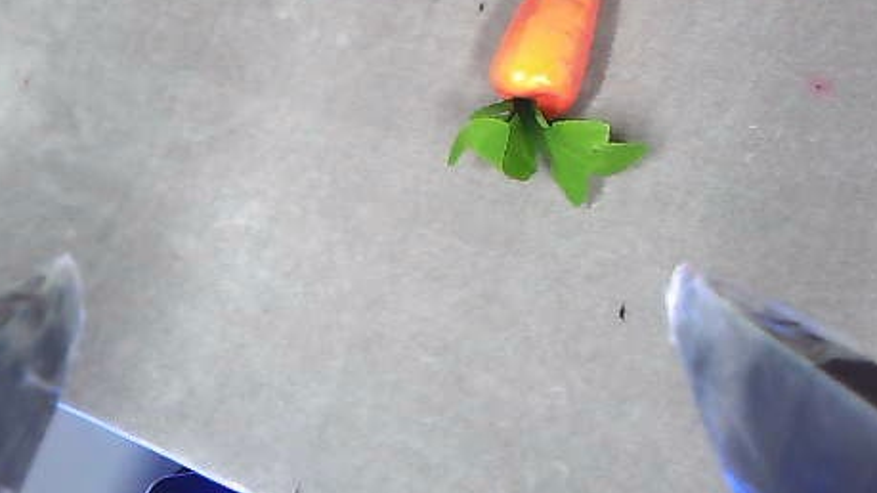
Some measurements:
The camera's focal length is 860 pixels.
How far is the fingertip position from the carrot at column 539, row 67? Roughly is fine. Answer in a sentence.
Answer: The carrot at column 539, row 67 sits 10 inches from the gripper's fingertips.
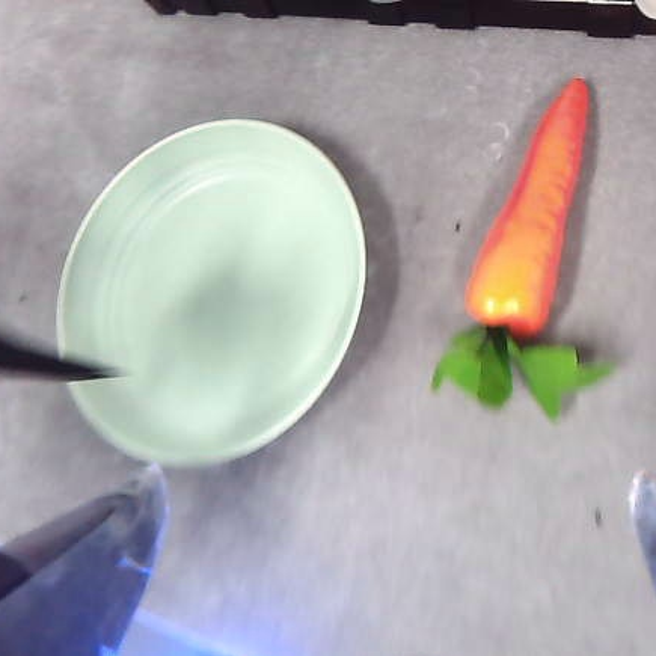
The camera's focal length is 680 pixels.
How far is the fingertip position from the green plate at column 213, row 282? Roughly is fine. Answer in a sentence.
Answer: The green plate at column 213, row 282 sits 12 inches from the gripper's fingertips.
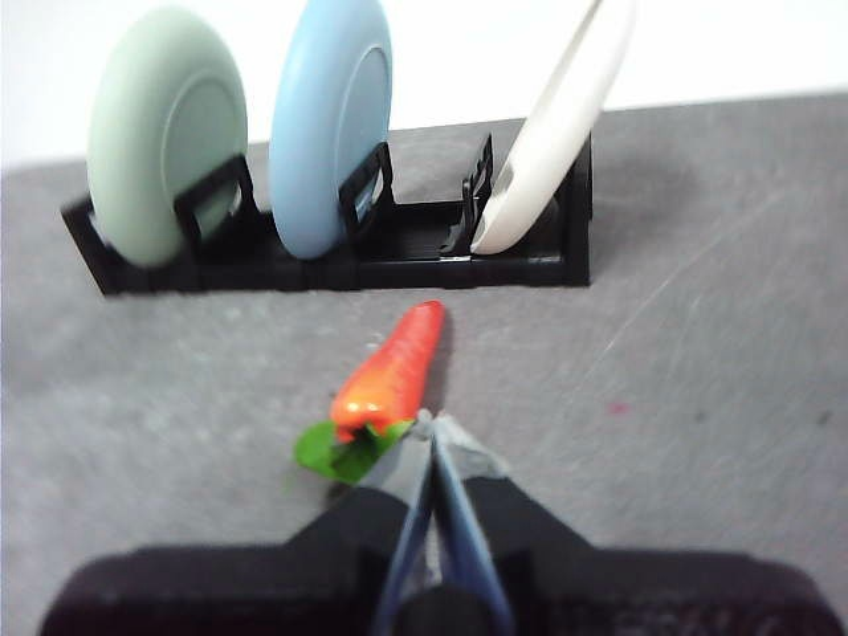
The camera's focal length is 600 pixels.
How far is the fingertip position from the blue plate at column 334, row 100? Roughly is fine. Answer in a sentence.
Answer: The blue plate at column 334, row 100 sits 11 inches from the gripper's fingertips.
